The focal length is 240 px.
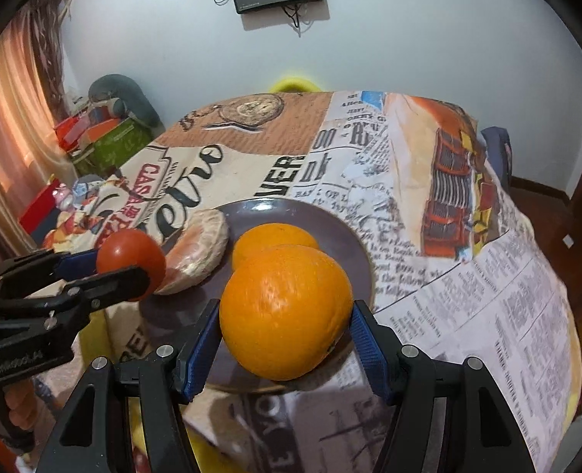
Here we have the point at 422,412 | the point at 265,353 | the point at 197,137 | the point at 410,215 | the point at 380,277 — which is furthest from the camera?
the point at 197,137

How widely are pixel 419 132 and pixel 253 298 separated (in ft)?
1.07

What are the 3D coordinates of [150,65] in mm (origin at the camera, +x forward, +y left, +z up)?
(949, 825, 1038)

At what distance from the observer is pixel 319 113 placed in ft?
1.28

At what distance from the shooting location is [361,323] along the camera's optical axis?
0.305 ft

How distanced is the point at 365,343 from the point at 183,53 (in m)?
1.47

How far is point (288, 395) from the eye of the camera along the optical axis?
0.12m

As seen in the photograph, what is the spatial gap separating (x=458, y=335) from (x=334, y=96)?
46.1cm

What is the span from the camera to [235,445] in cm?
10.1

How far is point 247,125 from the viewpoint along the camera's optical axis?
1.288ft

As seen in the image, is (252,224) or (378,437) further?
(252,224)

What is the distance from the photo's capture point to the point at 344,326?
102 millimetres

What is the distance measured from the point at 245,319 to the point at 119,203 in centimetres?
35.2

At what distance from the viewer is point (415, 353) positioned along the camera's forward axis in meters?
0.07

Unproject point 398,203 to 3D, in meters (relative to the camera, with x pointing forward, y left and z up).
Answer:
(0.225, -0.110, 0.035)

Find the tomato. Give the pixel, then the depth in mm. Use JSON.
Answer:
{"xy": [133, 257], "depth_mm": 117}

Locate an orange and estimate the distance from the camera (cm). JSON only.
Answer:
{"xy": [286, 311], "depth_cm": 8.8}

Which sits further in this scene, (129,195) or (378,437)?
(129,195)

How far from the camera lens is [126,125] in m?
1.09
